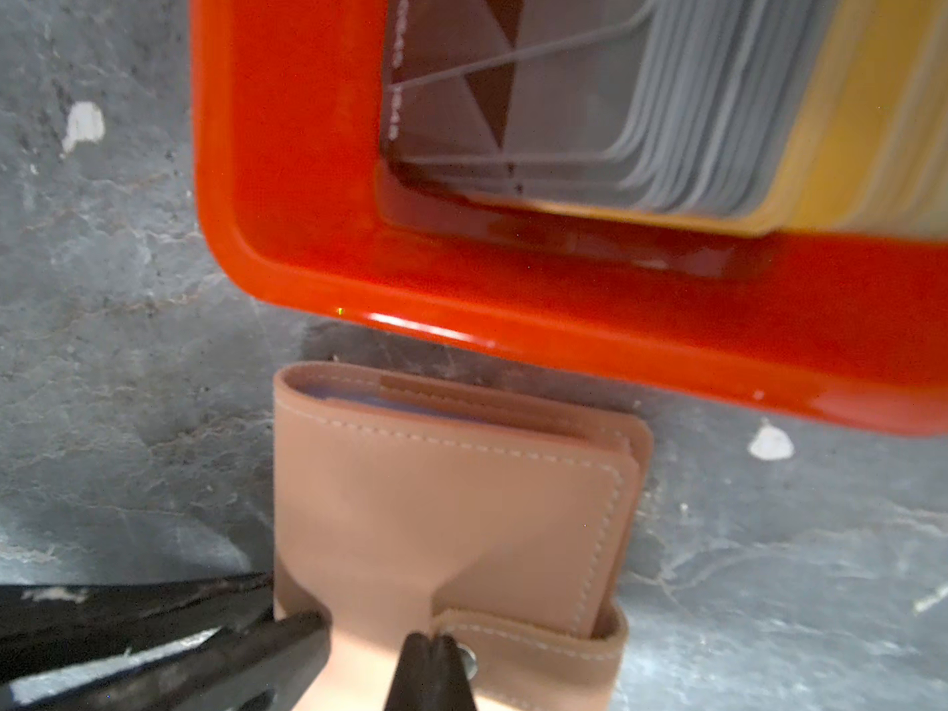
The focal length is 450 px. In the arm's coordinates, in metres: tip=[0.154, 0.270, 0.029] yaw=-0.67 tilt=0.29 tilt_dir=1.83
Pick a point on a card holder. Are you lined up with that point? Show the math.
Card holder: pixel (456, 497)
Where the gripper would land: (447, 584)
Offset right in the image ~ 0.005 m
Offset up in the image ~ 0.035 m
Image right, in the arm's axes = (cos(yaw), sin(yaw)) = (cos(-0.67), sin(-0.67)) = (0.784, -0.621)
Image up, in the arm's axes = (-sin(yaw), cos(yaw)) = (0.621, 0.784)
Move = offset right * image right + offset up * image up = 0.005 * (0.784, -0.621) + 0.035 * (0.621, 0.784) = (0.026, 0.024) m
New position = tip + move = (0.154, 0.270) + (0.026, 0.024) = (0.180, 0.294) m
Distance to move = sqrt(0.026**2 + 0.024**2) = 0.035 m
Lined up (within 0.02 m)? 0.035 >= 0.02, so no
